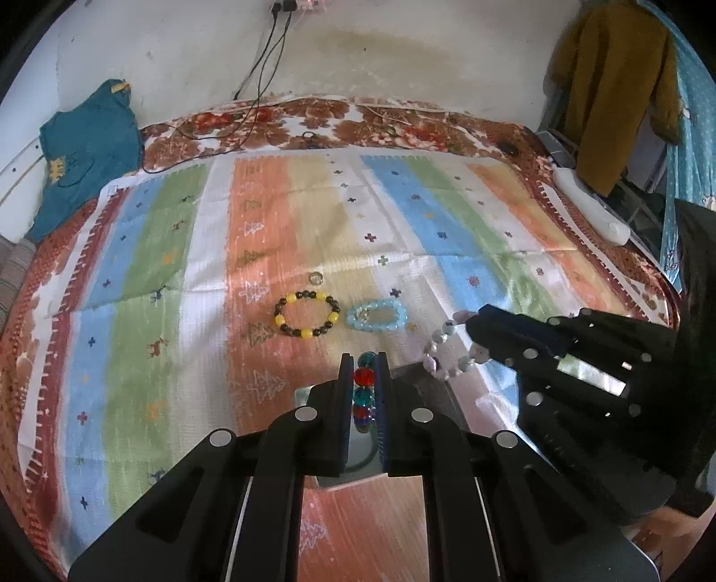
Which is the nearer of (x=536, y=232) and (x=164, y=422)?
(x=164, y=422)

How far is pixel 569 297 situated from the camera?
1.416 ft

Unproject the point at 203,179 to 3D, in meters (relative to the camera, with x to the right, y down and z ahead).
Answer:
(-0.338, -0.246, 0.476)

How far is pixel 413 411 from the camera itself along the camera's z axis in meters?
0.08

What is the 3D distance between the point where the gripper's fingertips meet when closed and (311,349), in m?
0.19

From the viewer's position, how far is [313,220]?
440 millimetres

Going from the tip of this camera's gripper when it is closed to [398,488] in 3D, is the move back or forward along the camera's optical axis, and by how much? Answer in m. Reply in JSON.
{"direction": "forward", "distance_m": 0.084}

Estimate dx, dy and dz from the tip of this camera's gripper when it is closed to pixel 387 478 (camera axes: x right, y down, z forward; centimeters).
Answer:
(2.4, 14.2, 9.2)

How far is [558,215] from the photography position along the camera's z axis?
0.66 m

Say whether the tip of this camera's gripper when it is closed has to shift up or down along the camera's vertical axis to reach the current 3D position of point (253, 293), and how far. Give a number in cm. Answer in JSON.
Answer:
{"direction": "up", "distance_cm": 3.7}

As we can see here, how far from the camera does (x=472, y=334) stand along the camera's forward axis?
14.6 centimetres

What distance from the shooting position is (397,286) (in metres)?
0.38

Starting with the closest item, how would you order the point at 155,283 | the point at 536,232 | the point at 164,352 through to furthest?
the point at 164,352, the point at 155,283, the point at 536,232

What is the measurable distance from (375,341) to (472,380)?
0.12m

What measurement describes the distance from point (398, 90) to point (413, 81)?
7.2 centimetres

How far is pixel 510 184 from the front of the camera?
69.5 cm

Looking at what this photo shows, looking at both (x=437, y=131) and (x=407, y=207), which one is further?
(x=437, y=131)

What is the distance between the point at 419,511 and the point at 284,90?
3.490 feet

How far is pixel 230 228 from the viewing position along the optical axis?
0.40 m

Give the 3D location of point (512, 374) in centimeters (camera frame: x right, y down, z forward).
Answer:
(19.4, 10.4, 31.0)

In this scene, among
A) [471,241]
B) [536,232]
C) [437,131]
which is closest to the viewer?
[471,241]

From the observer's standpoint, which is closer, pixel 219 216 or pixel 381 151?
pixel 219 216

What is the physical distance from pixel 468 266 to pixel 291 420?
0.41 metres

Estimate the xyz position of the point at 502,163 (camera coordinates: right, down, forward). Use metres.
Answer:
(0.474, -0.447, 0.768)

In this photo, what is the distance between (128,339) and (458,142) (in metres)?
0.99

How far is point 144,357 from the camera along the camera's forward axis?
9.77 inches

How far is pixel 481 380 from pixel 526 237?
408mm
